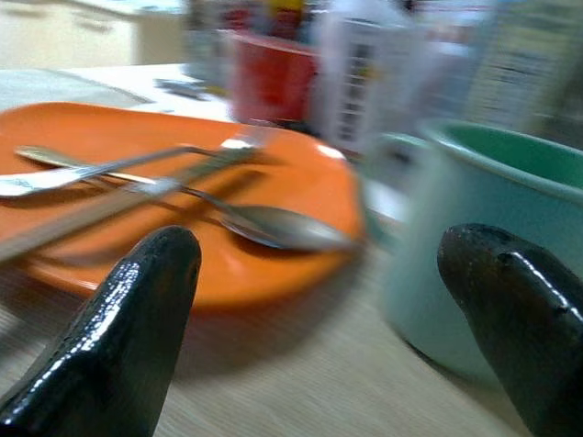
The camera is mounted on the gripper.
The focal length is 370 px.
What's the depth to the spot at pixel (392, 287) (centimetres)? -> 15.7 cm
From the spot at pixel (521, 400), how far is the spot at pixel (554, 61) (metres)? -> 0.308 m
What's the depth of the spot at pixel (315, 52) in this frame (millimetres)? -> 337 mm
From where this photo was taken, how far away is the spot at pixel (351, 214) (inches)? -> 8.2 in
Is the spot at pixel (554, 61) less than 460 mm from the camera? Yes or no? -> yes
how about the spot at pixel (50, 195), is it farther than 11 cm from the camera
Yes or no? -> yes
